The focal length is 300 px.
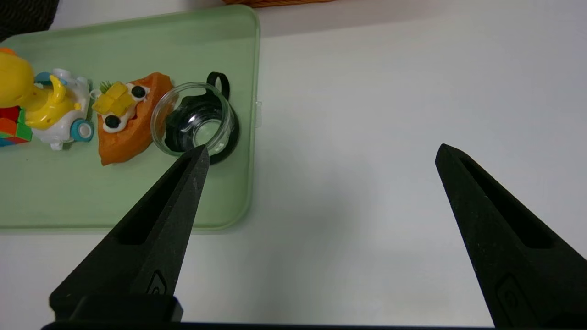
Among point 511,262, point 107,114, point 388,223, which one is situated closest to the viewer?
point 511,262

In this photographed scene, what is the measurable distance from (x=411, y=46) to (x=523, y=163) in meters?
0.156

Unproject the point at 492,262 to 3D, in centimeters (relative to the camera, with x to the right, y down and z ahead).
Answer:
(5.4, 2.7, 8.2)

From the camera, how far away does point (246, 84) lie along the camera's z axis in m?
0.333

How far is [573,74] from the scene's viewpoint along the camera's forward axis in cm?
27.6

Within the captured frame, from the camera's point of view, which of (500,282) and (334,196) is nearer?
(500,282)

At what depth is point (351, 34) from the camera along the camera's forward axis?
0.331m

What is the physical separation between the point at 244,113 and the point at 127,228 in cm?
25.7

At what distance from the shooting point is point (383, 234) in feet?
0.873

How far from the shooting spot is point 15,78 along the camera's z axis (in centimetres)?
27.3

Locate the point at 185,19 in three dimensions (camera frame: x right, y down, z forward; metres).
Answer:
(-0.139, -0.188, 0.374)

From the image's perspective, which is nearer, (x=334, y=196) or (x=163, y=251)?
(x=163, y=251)

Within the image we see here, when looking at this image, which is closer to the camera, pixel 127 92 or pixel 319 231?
pixel 319 231

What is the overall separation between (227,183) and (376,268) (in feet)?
0.540

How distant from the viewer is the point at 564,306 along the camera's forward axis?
0.060 meters

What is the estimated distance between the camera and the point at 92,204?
0.325 m

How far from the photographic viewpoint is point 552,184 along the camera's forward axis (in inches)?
9.96

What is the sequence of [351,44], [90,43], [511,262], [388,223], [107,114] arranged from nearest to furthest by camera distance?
[511,262]
[388,223]
[107,114]
[351,44]
[90,43]

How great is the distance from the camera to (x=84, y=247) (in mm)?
314

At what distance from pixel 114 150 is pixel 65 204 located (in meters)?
0.099

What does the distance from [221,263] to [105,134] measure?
17.8 centimetres

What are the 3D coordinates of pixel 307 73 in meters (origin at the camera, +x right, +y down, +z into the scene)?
(0.013, -0.103, 0.326)

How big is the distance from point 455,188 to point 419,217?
17.3cm
